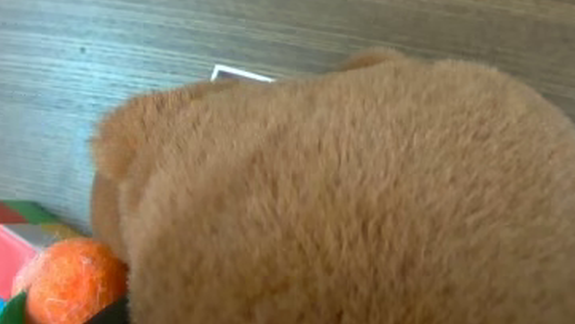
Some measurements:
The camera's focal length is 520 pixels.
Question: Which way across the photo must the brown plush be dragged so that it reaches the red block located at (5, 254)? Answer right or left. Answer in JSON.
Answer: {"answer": "left"}

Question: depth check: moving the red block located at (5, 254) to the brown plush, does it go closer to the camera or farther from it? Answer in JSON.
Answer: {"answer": "closer"}

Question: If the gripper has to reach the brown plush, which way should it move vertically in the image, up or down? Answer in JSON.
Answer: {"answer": "up"}

